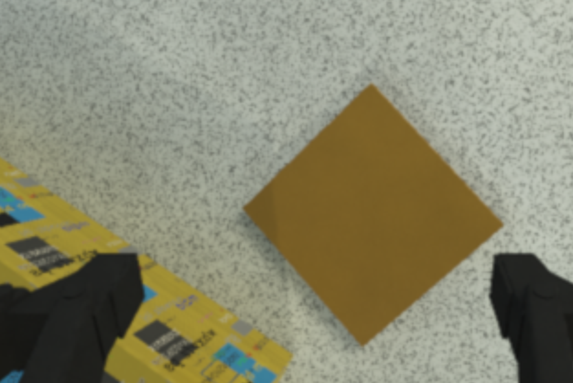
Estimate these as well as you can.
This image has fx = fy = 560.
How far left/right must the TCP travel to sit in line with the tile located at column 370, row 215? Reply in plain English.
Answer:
I'd say 0.015 meters right.
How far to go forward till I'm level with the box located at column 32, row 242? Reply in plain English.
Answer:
0.083 meters along the approach axis.
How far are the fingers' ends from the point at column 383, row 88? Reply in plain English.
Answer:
Something like 0.120 meters.
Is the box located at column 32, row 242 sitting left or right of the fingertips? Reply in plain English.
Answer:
That's left.
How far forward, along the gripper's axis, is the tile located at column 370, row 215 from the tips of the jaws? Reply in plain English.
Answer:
0.094 meters more.
